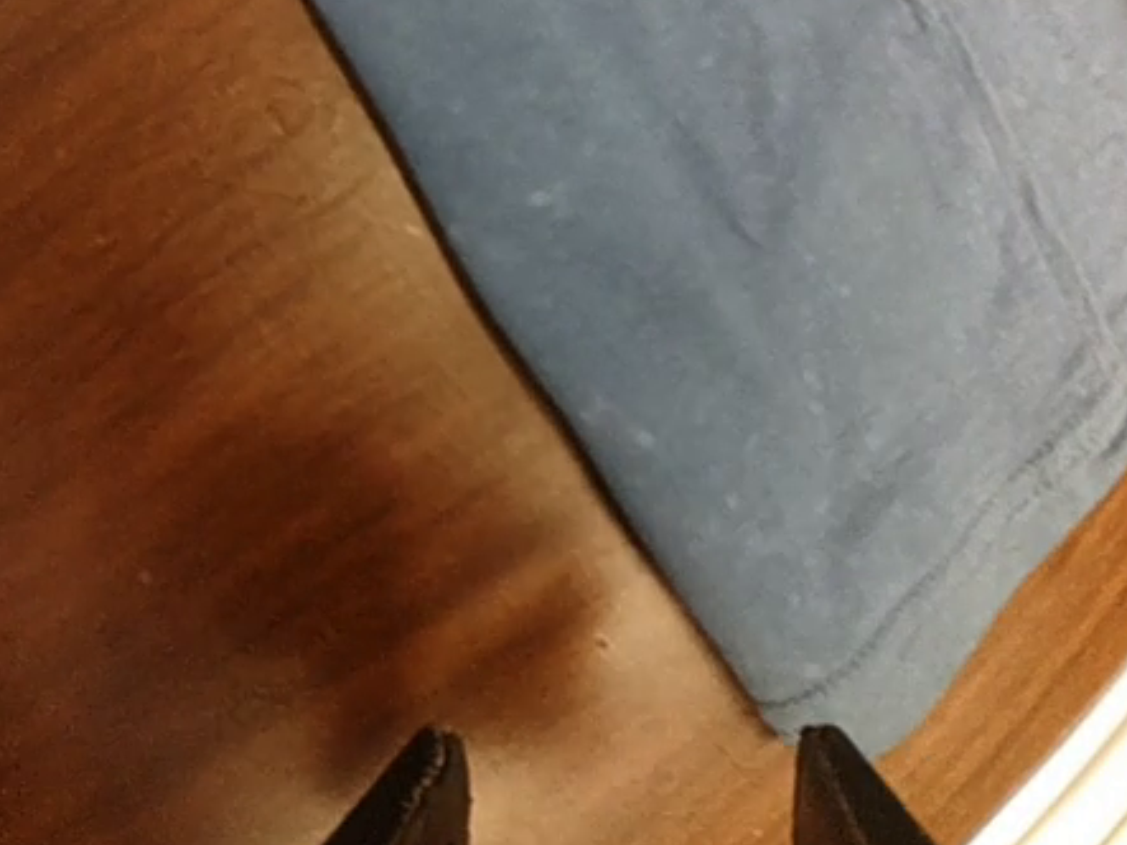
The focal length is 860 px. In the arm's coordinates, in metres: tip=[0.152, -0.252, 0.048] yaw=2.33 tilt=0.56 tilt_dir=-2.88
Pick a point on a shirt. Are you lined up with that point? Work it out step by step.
Shirt: pixel (805, 146)
Going straight down, the gripper lands at: (556, 660)
Gap right in the image ≈ 0.042 m
Gap up in the image ≈ 0.087 m
Image right, in the arm's axes = (cos(yaw), sin(yaw)) = (cos(2.33), sin(2.33)) = (-0.688, 0.725)
Image up, in the arm's axes = (-sin(yaw), cos(yaw)) = (-0.725, -0.688)
Move = gap right * image right + gap up * image up = 0.042 * (-0.688, 0.725) + 0.087 * (-0.725, -0.688) = (-0.092, -0.029) m
New position = tip + move = (0.152, -0.252) + (-0.092, -0.029) = (0.060, -0.281) m
Distance to move = sqrt((-0.092)^2 + (-0.029)^2) = 0.096 m
Lined up (within 0.02 m)? 0.096 >= 0.02, so no
